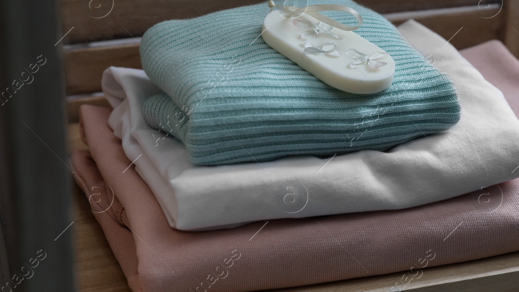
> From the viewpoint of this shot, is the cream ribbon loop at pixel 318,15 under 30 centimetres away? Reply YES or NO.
NO
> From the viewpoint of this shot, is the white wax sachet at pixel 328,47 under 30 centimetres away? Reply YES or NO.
NO
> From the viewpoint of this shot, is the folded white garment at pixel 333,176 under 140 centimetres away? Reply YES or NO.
YES
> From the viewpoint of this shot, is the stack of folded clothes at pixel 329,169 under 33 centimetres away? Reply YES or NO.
NO
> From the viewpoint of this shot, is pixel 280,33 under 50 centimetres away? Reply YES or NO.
NO
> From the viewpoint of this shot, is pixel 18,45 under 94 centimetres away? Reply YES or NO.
YES
